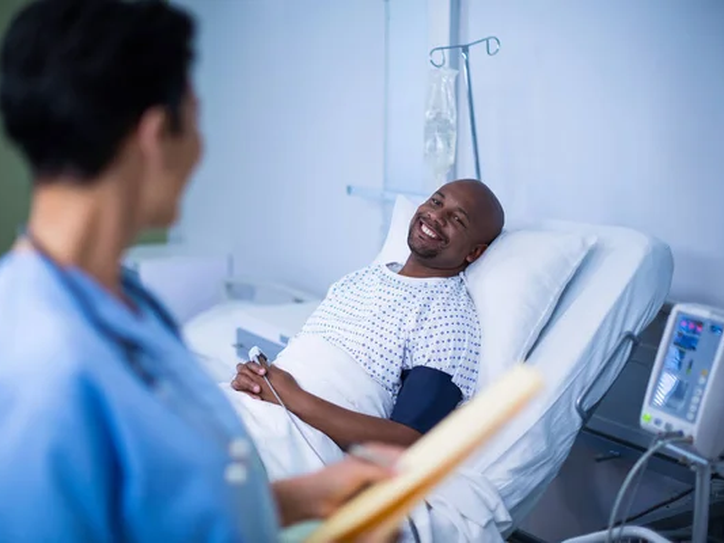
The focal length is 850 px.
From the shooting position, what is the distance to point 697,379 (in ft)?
4.83

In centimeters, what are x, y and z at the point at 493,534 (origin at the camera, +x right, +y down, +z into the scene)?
(24, 48, 155)

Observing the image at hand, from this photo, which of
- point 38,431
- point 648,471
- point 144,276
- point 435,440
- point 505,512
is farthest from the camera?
point 144,276

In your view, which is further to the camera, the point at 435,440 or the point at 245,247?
the point at 245,247

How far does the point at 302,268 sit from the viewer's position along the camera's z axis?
130 inches

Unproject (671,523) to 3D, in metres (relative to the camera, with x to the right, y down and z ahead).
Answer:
(0.66, 0.54, 1.82)

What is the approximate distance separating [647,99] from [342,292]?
85 centimetres

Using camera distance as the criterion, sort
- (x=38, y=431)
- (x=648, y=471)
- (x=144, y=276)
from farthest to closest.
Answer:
(x=144, y=276) → (x=648, y=471) → (x=38, y=431)

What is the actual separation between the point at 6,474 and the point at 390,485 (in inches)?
14.0

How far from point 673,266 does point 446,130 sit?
75 centimetres

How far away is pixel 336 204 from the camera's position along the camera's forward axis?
3.08 meters

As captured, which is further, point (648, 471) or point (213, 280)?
point (213, 280)

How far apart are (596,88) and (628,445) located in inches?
34.8

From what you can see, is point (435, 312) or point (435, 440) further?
point (435, 312)

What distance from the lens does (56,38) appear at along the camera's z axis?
76cm

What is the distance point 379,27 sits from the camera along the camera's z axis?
9.04 feet

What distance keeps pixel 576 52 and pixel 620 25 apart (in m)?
0.14

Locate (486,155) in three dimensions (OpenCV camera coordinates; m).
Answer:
(0.36, -0.33, 2.44)

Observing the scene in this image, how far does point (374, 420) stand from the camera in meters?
1.68

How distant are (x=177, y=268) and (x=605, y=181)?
1.91 metres

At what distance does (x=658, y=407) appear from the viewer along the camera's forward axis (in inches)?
60.2

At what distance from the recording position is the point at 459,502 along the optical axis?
5.08 ft

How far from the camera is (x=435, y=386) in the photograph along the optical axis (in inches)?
66.8
